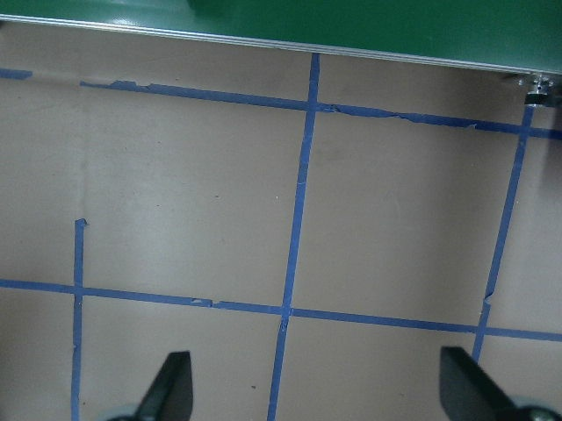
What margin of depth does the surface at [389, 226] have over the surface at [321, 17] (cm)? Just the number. 10.9
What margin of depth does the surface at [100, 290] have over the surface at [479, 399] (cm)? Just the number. 36.7
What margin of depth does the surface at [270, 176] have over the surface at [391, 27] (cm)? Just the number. 9.5
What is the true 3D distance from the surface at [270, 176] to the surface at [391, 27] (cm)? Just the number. 19.2
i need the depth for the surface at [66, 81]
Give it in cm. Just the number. 43.6
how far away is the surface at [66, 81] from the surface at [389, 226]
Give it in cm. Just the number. 38.9
